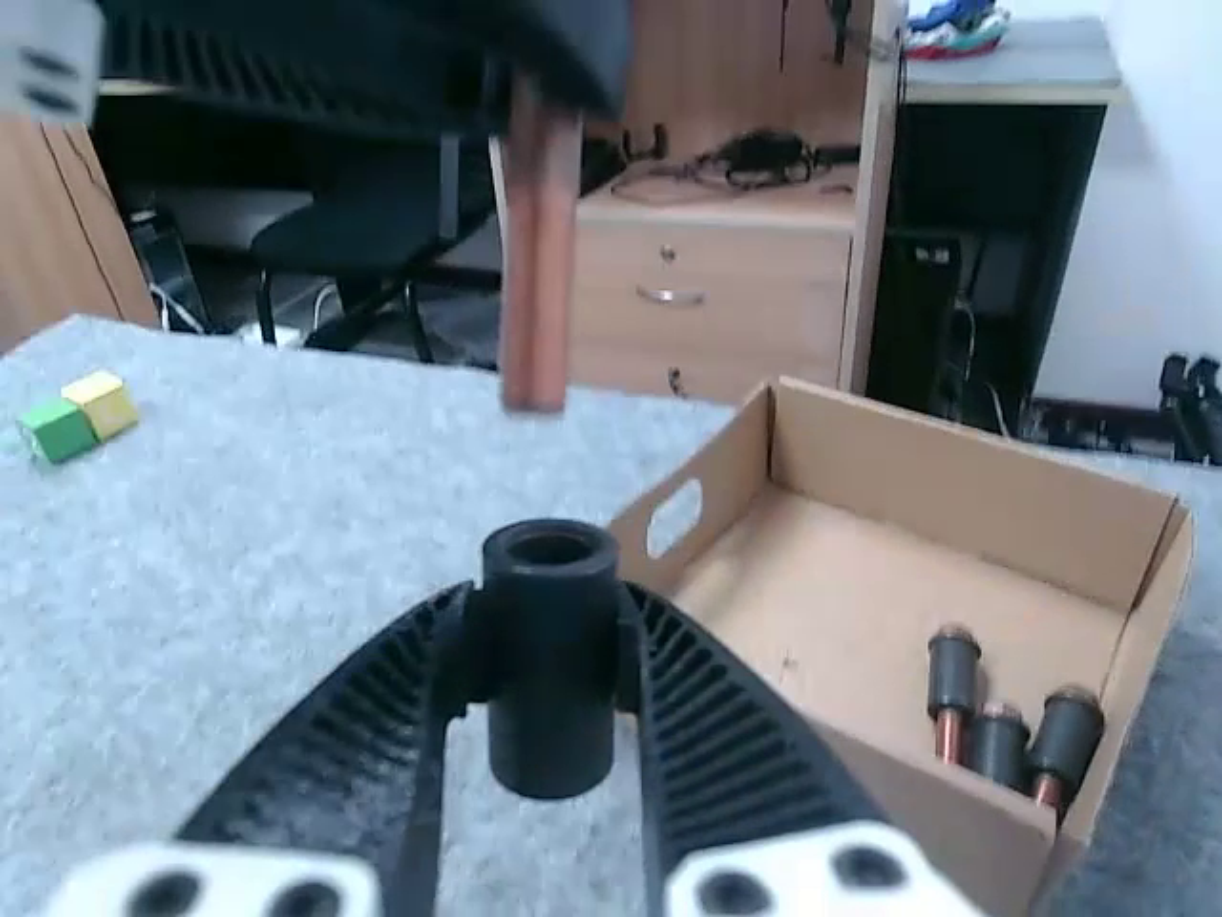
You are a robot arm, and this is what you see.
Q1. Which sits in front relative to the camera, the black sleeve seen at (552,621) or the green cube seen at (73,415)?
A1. black sleeve

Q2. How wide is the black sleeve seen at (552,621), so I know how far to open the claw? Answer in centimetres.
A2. 2

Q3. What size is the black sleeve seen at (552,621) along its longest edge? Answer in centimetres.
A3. 4

